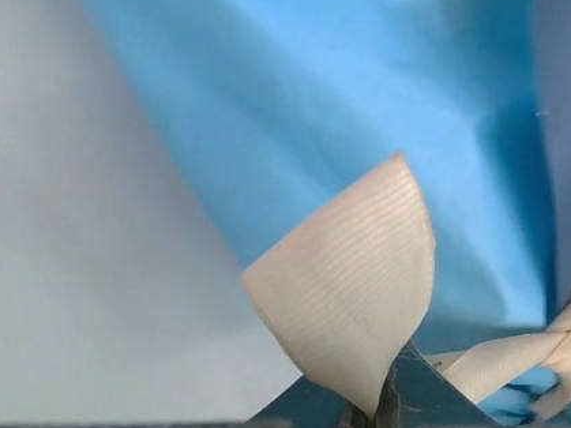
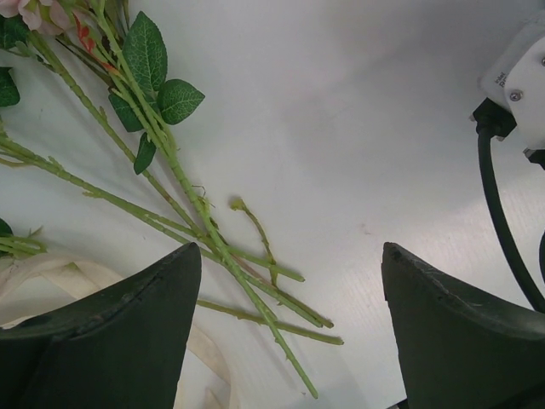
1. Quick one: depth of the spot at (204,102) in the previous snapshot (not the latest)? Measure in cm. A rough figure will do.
The distance between the lens and the spot at (204,102) in the previous snapshot (not the latest) is 17 centimeters.
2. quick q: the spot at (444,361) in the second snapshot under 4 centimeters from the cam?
No.
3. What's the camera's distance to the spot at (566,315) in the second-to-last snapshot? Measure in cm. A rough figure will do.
The camera is separated from the spot at (566,315) in the second-to-last snapshot by 16 centimeters.
